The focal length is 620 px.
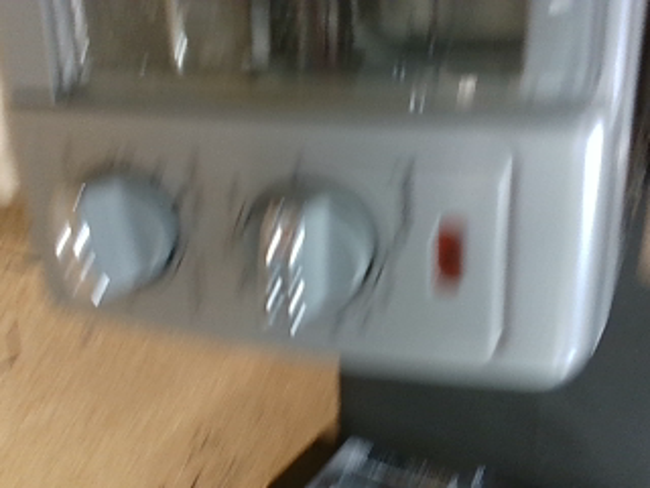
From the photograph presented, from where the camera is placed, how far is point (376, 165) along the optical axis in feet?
0.529

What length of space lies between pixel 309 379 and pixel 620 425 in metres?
0.259

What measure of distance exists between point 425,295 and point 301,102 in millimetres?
62

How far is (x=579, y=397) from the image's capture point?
50.4 cm

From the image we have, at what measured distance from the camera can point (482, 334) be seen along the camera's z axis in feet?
0.549

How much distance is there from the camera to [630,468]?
0.502 m

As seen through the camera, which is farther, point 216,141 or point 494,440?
point 494,440

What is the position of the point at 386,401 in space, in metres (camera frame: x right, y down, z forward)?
(0.051, 0.155, 0.602)

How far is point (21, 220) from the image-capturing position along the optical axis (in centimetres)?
28.8

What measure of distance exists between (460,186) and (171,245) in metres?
0.088

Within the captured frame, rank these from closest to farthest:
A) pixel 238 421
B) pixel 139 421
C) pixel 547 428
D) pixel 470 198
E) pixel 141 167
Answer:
1. pixel 470 198
2. pixel 141 167
3. pixel 139 421
4. pixel 238 421
5. pixel 547 428

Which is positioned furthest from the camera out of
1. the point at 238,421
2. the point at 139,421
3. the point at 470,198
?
the point at 238,421

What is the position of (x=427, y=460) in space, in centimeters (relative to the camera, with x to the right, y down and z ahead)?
(8.7, 20.5, 58.5)

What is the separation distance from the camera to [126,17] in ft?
0.609

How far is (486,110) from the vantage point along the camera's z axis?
6.01 inches

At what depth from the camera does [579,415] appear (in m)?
0.509

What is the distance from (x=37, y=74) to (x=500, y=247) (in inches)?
5.83

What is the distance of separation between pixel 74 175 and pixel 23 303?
0.129 meters

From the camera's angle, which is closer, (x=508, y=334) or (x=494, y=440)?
(x=508, y=334)

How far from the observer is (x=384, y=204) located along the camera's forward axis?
16.3 centimetres

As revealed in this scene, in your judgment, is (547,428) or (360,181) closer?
(360,181)

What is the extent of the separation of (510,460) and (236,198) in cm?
46.7

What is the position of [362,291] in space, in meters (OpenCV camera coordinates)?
(0.008, 0.014, 0.172)
